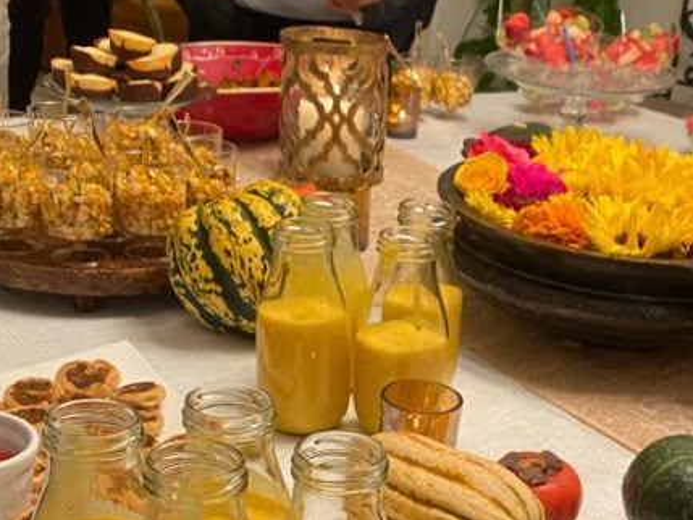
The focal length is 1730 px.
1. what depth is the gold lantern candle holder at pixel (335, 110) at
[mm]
1230 millimeters.
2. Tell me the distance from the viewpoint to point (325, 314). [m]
0.980 meters.
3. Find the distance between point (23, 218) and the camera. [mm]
1133 millimeters.
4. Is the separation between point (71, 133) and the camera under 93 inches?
Yep.
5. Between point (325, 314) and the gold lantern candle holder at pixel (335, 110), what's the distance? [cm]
30.3 centimeters.
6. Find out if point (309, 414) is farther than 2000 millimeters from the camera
Nope.
